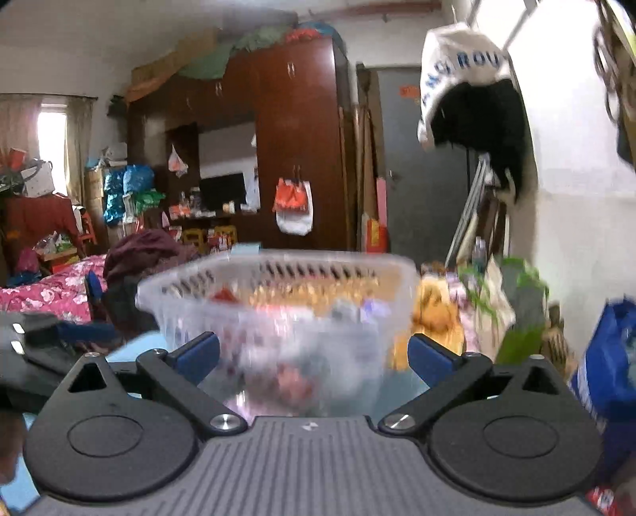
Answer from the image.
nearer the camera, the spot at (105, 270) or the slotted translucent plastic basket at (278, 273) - The slotted translucent plastic basket at (278, 273)
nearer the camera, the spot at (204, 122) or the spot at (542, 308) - The spot at (542, 308)
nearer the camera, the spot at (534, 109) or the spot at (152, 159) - The spot at (534, 109)
